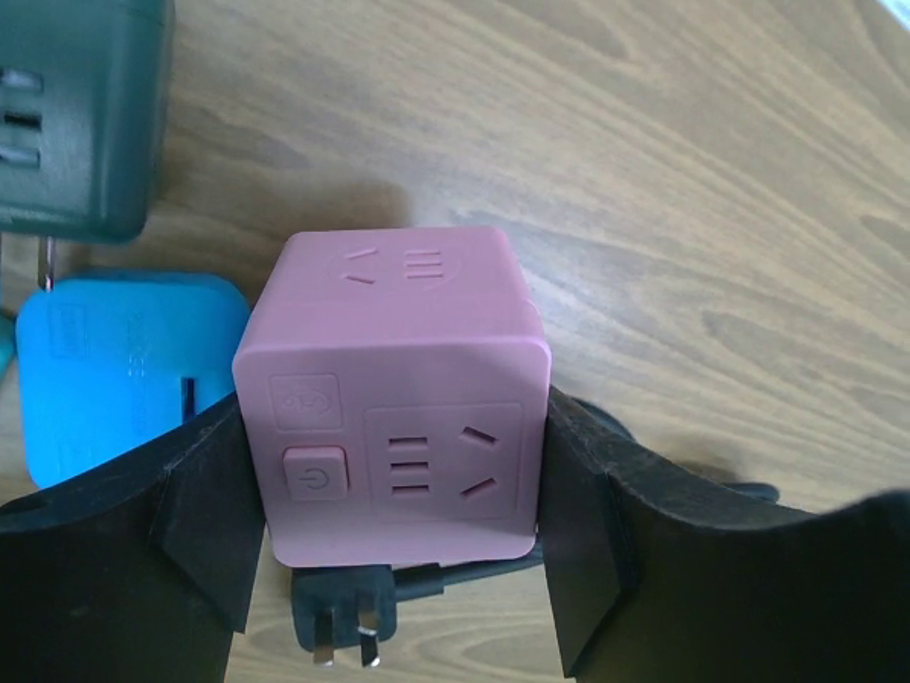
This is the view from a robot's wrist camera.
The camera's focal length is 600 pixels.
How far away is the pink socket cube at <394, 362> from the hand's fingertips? The distance from the fingertips to the pink socket cube at <394, 362> is 1.7 inches.
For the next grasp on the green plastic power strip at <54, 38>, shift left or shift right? To line up with the green plastic power strip at <54, 38>, the gripper must shift left.
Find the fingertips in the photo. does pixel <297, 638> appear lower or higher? Pixel <297, 638> is lower in the photo.
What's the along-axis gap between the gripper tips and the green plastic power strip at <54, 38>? Measured along the approach axis, the fingertips are short of the green plastic power strip at <54, 38> by 0.7 inches.
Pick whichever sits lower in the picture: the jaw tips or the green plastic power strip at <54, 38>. The jaw tips are lower in the picture.
